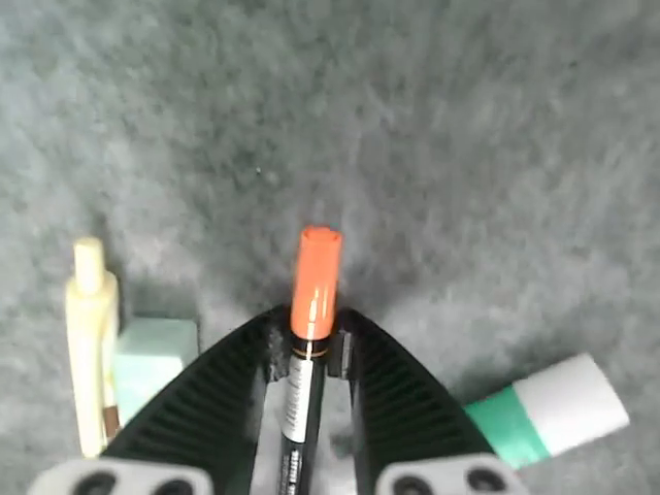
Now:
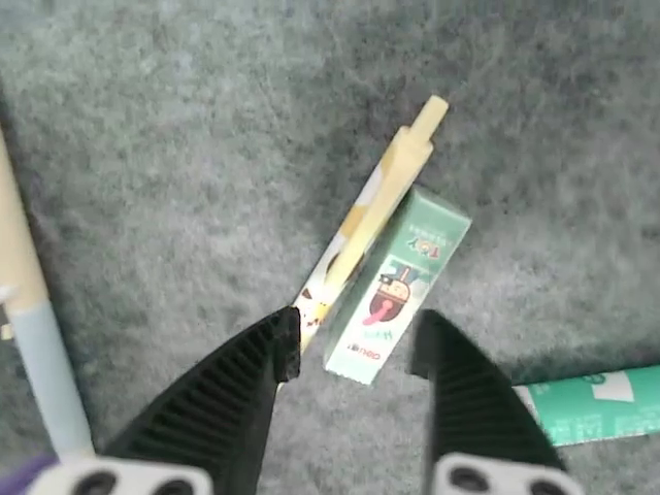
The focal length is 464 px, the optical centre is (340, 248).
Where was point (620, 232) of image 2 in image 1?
[394, 275]
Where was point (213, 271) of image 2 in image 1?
[6, 438]
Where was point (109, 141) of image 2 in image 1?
out of view
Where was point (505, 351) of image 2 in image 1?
[339, 418]
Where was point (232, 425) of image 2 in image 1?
on the gripper
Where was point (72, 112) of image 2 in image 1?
out of view
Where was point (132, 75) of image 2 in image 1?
out of view
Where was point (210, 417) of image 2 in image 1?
on the gripper
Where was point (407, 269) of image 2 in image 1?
hidden
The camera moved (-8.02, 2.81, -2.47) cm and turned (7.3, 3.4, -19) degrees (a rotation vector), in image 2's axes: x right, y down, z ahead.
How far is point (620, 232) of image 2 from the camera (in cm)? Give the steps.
In image 1: (394, 275)
Lens distortion: small
With the camera's turn undone = (394, 275) rotated by (-7.3, -3.4, 19) degrees = (346, 346)
Shift in x = 346 − 620 = -274 px
Pixels from centre = 346 − 340 = 6 px
Depth = (focal length × move right − pixels from centre × move ahead) / shift = (464 × (-8.02) − 6 × (-2.47)) / (-274) = (-3721.28 − (-14.82)) / (-274) = -3706.46 / (-274) = 13.5 cm
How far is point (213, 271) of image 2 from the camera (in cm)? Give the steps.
In image 1: (6, 438)
Lens distortion: small
With the camera's turn undone = (6, 438) rotated by (-7.3, -3.4, 19) degrees = (-114, 382)
Shift in x = -114 − 213 = -327 px
Pixels from centre = -114 − 340 = -454 px
Depth = (focal length × move right − pixels from centre × move ahead) / shift = (464 × (-8.02) − (-454) × (-2.47)) / (-327) = (-3721.28 − 1121.38) / (-327) = -4842.66 / (-327) = 14.8 cm
